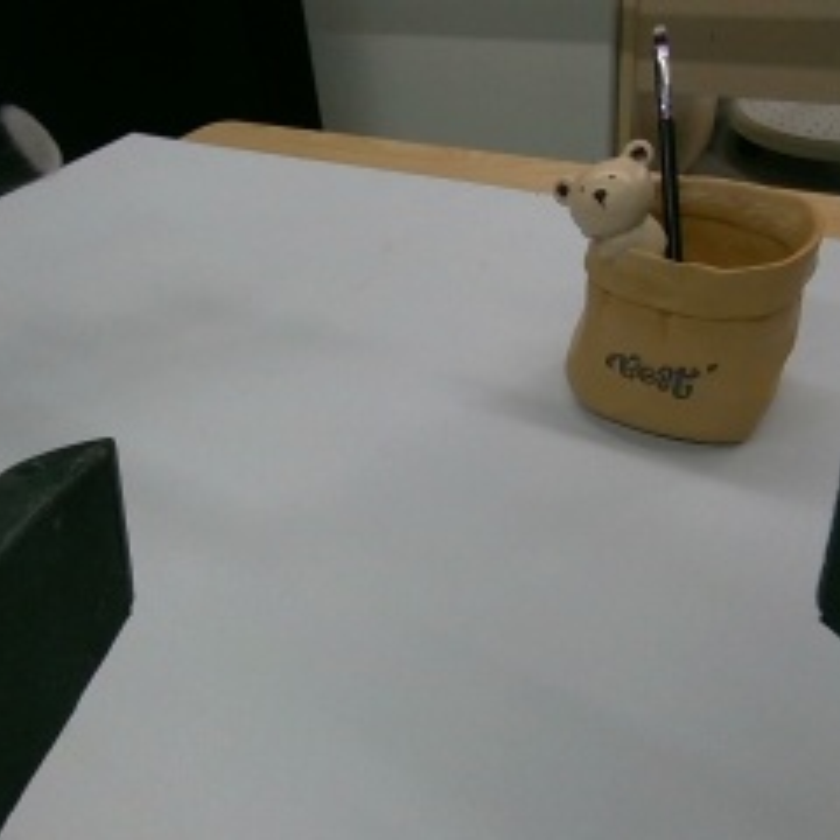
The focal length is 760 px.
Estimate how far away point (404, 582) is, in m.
0.26
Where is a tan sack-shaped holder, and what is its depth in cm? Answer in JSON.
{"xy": [687, 330], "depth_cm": 25.6}
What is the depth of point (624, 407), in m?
0.29
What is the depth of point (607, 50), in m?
1.41
